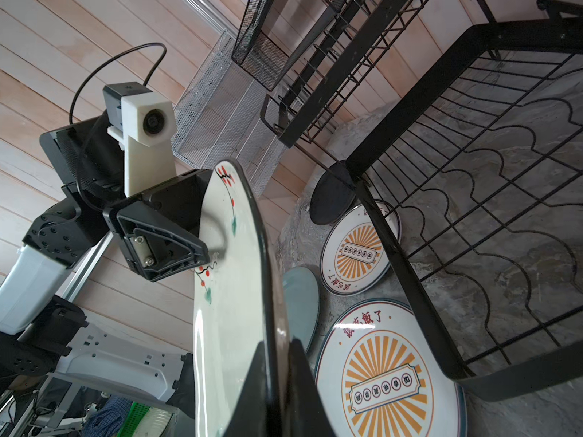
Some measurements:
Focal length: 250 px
Prompt: Is the spot at (193, 90) farther from the camera than the spot at (460, 44), or is it the other way around?
Response: The spot at (193, 90)

Prompt: How much farther into the scene does the spot at (175, 337) lie than the spot at (420, 157)?
Response: 12.5 inches

Prompt: Between the spot at (508, 334) and the spot at (338, 409), what's the distance?
Response: 8.6 inches

Prompt: I'm checking: the spot at (433, 55) further than 31 inches from the camera? True or false?
Response: False

Prompt: What is the depth value of the spot at (338, 409)?
Response: 13.3 inches

Prompt: what's the real distance the spot at (420, 157) to the spot at (193, 90)
Response: 21.8 inches

Prompt: In this image, is the spot at (508, 334) over 20 inches away from the camera? True or false?
Response: False

